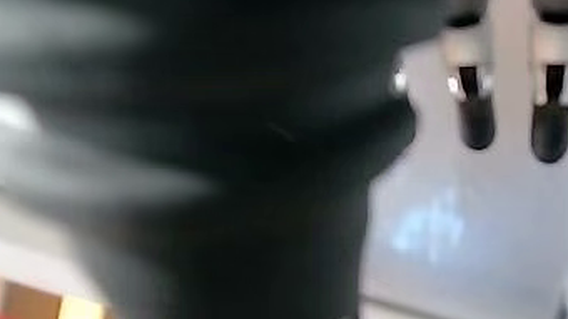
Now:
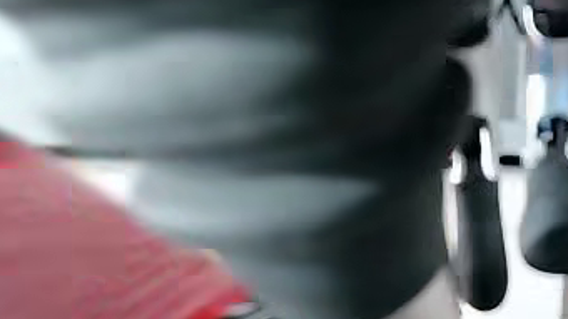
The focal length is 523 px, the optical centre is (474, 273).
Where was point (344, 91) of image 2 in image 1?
on the gripper
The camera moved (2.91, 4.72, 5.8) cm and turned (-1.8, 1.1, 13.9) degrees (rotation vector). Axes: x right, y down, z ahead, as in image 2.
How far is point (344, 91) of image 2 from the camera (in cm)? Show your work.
Same point in image 1: it moves with the camera, so can't triangulate
Depth ≈ 6.6 cm
